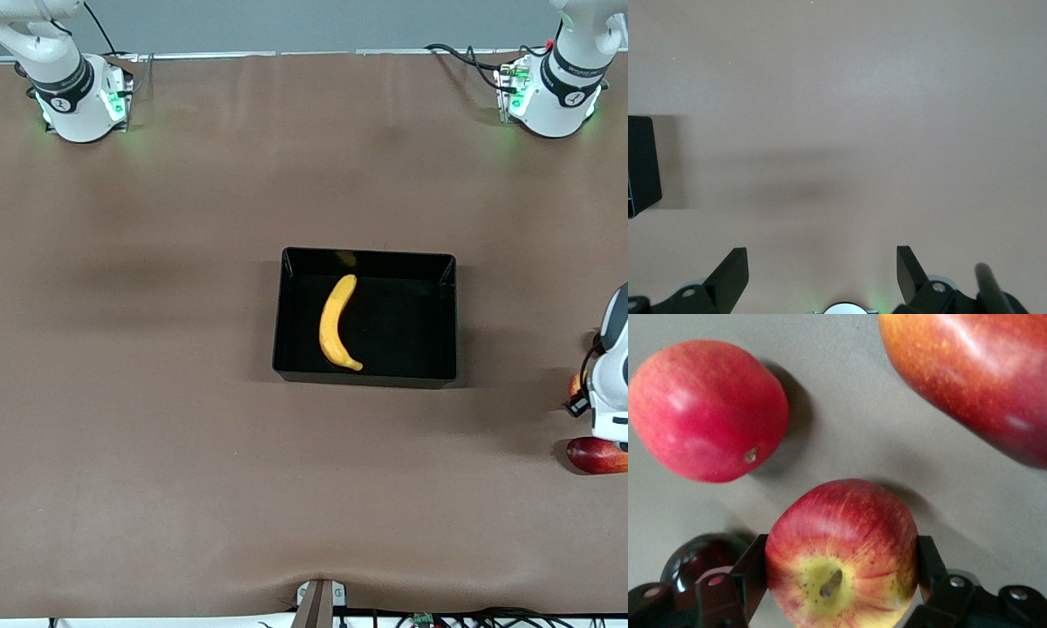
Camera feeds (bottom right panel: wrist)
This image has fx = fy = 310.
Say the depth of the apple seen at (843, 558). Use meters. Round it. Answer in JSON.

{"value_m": 0.12}

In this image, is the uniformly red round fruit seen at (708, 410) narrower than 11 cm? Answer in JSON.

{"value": true}

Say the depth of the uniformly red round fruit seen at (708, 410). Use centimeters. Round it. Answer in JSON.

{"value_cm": 14}

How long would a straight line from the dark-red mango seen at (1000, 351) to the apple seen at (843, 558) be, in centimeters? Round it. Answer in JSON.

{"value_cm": 10}

